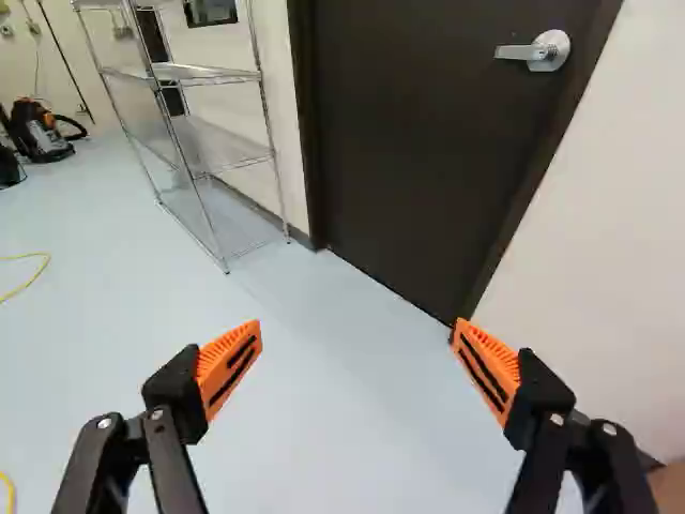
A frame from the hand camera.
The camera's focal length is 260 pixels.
**How far is the door at (428, 138) away from pixel (233, 295)? Tell me briefly.**
Around 106.7 cm.

**What's the camera depth reading for pixel (526, 479)? Tell me briefly.**
Depth: 8.3 cm.

**Say the depth of the door at (428, 138). Tell me briefly.**
Roughly 79.8 cm from the viewpoint.

**depth of pixel (619, 138)
Tell me briefly.**
I'd say 48.1 cm.

**Report the depth value at pixel (379, 202). Tell me briefly.**
Looks like 107.6 cm.

**what is distance between pixel (619, 138) and pixel (79, 186)
Tell me briefly.**
331.8 cm

**How far back from the lens is pixel (180, 199)? Tell me briefly.**
192.6 cm, roughly.

**Estimate the depth separation of pixel (79, 186) relative to pixel (233, 295). Tell me briefly.**
Pixel (79, 186) is farther by 89.0 cm.

